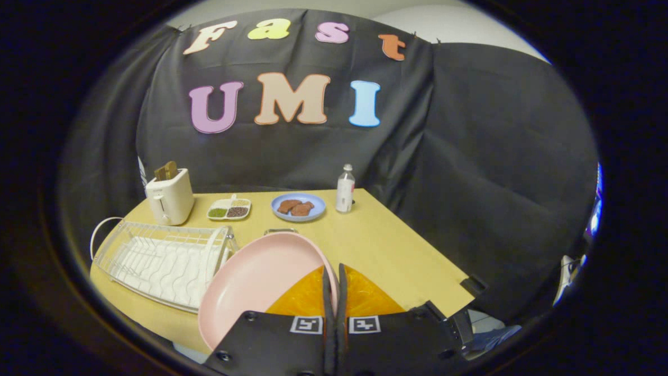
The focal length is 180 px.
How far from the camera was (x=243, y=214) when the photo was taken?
23.76 inches

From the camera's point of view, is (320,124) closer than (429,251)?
No

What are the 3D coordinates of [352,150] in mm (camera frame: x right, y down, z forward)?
(102, -239, 986)

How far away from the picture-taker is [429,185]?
3.330 feet

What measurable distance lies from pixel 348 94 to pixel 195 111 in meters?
0.841

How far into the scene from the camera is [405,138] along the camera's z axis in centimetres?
102.0

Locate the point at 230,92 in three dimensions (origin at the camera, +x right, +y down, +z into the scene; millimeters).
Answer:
(-525, -569, 709)

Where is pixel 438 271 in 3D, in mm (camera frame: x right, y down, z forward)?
(292, 265, 401)

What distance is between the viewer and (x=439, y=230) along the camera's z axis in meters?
0.913

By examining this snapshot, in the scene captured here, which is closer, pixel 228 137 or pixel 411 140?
pixel 228 137

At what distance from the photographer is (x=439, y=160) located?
0.946 m

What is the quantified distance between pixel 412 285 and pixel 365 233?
0.844ft

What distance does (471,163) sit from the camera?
2.439ft

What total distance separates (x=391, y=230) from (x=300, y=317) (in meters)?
0.583

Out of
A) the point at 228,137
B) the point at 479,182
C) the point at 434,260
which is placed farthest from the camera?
the point at 228,137

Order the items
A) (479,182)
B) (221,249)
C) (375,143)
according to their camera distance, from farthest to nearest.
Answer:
(375,143), (479,182), (221,249)

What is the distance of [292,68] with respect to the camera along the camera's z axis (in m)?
0.748

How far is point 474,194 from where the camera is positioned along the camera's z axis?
2.383 ft

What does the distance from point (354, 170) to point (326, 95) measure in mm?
496

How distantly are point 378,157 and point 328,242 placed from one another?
0.706 meters

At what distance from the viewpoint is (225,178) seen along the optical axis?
0.866 meters

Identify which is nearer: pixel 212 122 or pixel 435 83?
pixel 212 122

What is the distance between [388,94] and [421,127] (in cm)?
32.4
